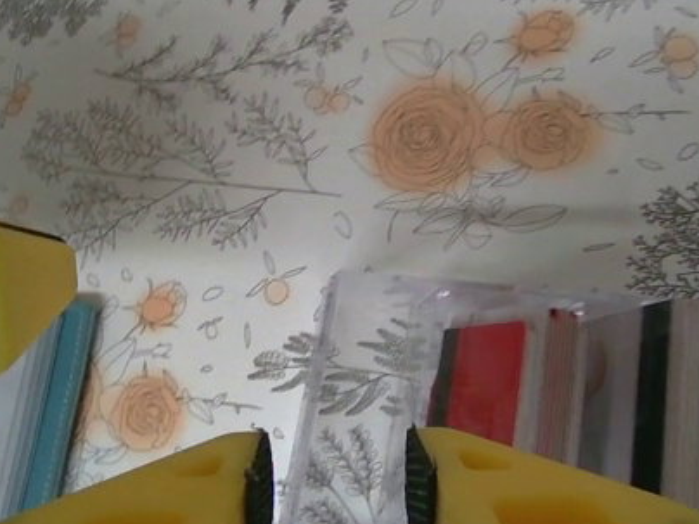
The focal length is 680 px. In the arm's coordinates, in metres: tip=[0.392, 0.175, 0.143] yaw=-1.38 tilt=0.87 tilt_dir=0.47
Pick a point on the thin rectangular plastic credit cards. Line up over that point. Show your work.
Thin rectangular plastic credit cards: pixel (487, 377)
Spot straight below the gripper: (469, 467)
Gap right in the picture ≈ 0.014 m
Gap up in the picture ≈ 0.020 m
Picture right, in the arm's axes = (cos(yaw), sin(yaw)) = (cos(-1.38), sin(-1.38)) = (0.190, -0.982)
Picture up, in the arm's axes = (-sin(yaw), cos(yaw)) = (0.982, 0.190)
Move = gap right × picture right + gap up × picture up = 0.014 × (0.190, -0.982) + 0.020 × (0.982, 0.190) = (0.022, -0.010) m
New position = tip + move = (0.392, 0.175) + (0.022, -0.010) = (0.414, 0.165) m
Length of the move = √(0.022² + (-0.010)²) = 0.024 m
Lined up before moving (within 0.02 m)? 0.024 ≥ 0.02, so no
